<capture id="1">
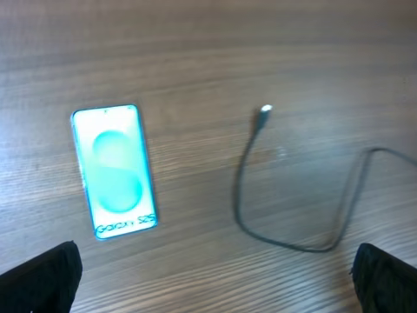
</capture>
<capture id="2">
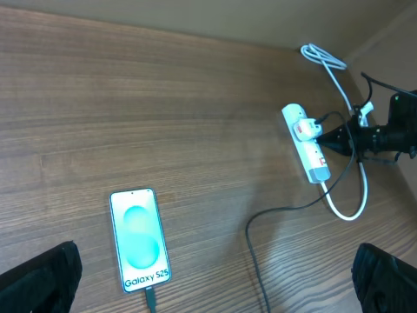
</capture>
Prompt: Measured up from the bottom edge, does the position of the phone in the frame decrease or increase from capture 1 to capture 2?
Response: Decrease.

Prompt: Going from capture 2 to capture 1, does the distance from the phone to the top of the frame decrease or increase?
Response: Decrease.

